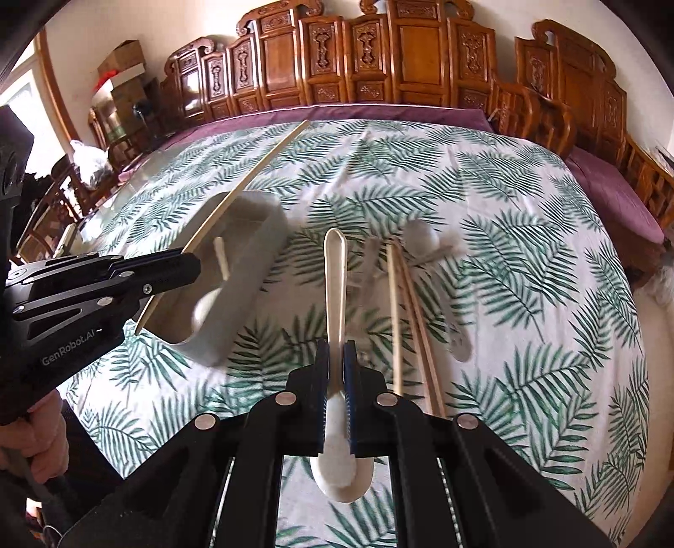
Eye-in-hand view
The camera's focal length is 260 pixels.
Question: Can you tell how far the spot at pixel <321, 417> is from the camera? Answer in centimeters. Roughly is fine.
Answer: Maybe 8 centimeters.

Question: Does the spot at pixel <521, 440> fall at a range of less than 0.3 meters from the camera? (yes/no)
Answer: yes

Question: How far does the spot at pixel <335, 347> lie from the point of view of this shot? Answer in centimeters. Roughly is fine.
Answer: That's 13 centimeters.

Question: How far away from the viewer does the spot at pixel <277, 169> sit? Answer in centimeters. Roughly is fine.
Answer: Around 44 centimeters.

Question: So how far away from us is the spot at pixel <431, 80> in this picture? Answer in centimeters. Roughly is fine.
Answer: Estimated at 83 centimeters.

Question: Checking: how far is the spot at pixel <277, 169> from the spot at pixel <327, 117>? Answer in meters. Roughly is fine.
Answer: Best guess: 0.66 meters.

